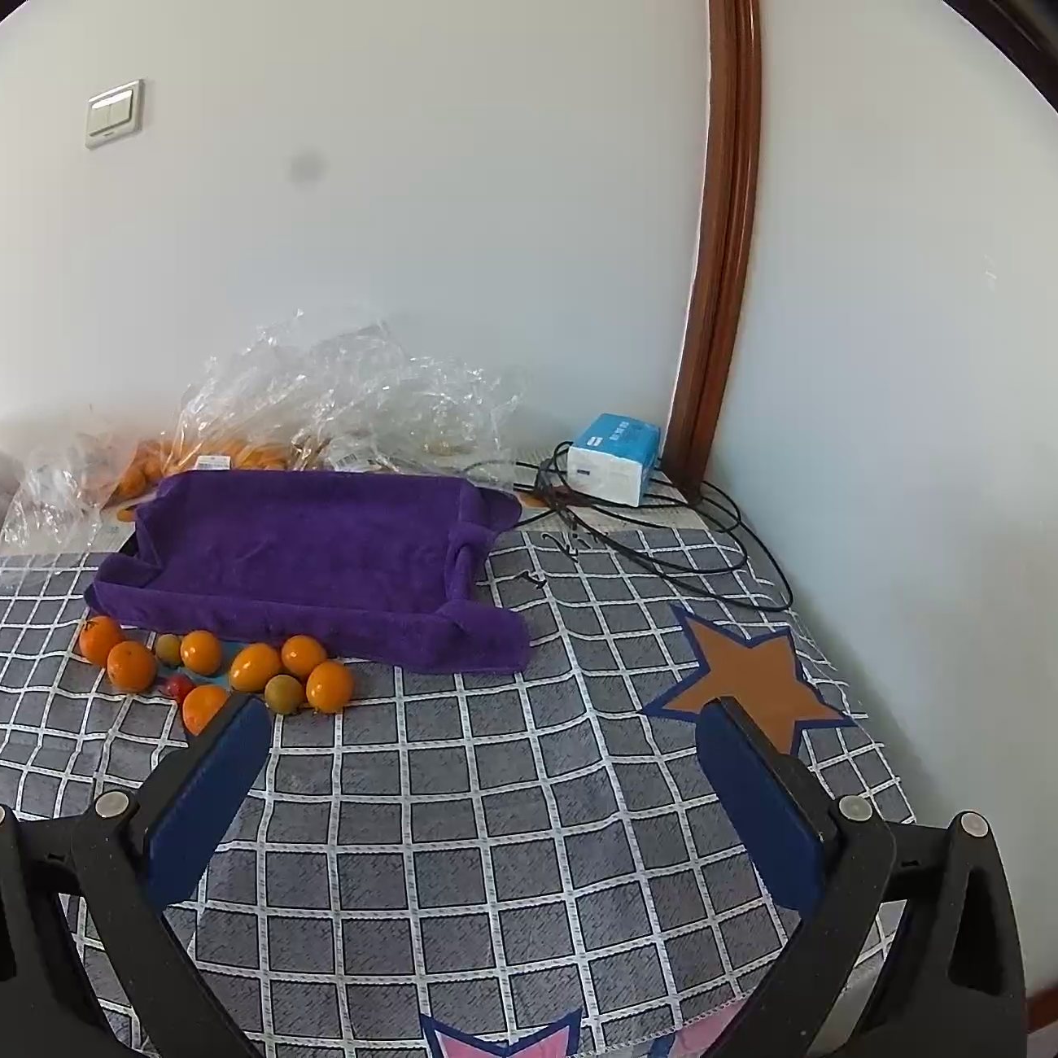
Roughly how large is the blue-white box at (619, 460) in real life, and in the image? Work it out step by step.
True size ≈ 9.8 cm
Opposite edges: (571, 444), (653, 471)
Size in the image = √((653 − 571)² + (471 − 444)²) = 86 px
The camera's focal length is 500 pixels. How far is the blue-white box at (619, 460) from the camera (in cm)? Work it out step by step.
Distance from the camera = focal length × true size / size in the image = 500 × 9.8 / 86 = 57.0 cm
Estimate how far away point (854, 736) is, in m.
0.309
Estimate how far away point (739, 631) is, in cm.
39.8
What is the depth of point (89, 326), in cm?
47.7
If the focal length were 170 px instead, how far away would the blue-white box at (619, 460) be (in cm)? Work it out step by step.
Distance from the camera = focal length × true size / size in the image = 170 × 9.8 / 86 = 19.4 cm
